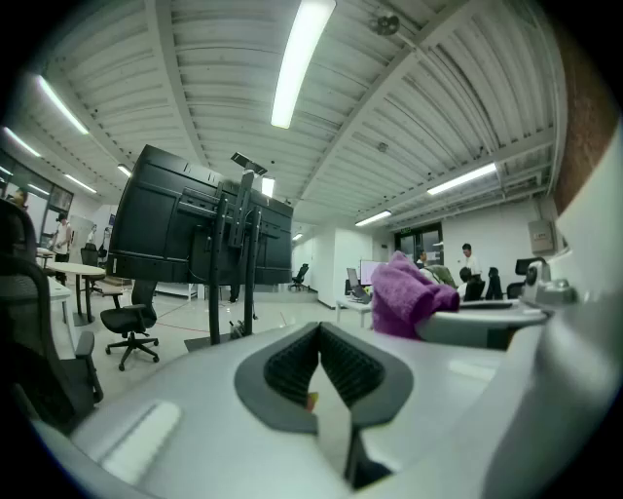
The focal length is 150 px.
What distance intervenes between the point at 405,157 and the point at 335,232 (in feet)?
8.769

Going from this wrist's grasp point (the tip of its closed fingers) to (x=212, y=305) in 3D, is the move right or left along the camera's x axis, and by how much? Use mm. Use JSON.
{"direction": "left", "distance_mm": 493}

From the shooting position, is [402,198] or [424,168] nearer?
[424,168]

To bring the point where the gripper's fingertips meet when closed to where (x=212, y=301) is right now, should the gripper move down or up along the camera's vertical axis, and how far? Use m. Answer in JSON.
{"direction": "down", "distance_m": 0.200}

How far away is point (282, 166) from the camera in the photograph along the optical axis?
2.355 metres

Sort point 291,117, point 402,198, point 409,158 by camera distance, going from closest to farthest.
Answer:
1. point 291,117
2. point 409,158
3. point 402,198

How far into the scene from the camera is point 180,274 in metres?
0.572

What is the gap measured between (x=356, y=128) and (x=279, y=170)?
159.9 centimetres

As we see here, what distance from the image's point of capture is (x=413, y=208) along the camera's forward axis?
3381mm

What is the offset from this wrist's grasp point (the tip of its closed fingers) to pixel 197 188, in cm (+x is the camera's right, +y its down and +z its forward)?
(-66.5, -39.0, 54.9)

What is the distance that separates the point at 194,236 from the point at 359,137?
2.138m

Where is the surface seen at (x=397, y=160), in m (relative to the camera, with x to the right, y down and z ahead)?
(1.320, -1.406, 1.945)

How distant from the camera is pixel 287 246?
121.2cm

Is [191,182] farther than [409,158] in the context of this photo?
No

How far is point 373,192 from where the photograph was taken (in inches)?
118.79

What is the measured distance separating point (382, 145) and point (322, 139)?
0.829 metres

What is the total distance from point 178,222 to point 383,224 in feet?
16.673

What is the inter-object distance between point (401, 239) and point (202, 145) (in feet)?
19.450

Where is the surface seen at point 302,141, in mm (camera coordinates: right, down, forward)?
(-174, -1517, 1809)

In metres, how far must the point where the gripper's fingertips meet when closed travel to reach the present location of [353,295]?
1.814

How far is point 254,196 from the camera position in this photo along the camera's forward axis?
100.2 centimetres

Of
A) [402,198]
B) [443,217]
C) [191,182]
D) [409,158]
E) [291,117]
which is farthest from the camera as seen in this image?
[443,217]

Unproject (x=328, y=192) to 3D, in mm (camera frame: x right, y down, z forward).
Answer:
(317, -1276, 3196)

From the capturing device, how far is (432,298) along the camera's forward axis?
10.0 centimetres

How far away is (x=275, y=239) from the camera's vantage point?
1.117 meters

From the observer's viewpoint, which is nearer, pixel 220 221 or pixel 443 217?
pixel 220 221

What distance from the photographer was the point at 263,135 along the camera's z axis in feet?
5.524
